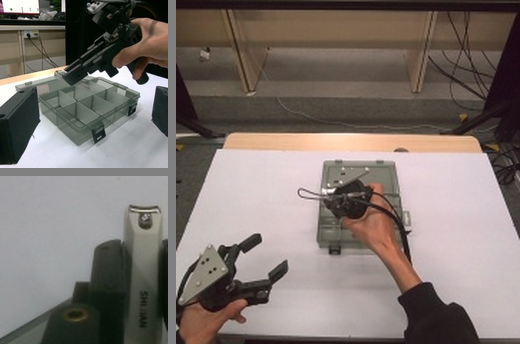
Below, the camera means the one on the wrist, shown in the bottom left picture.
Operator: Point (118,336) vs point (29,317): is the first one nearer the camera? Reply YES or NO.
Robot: YES
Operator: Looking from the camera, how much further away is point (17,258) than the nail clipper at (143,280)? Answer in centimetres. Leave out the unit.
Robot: 12.9
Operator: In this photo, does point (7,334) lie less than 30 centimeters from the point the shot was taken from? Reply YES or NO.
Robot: YES
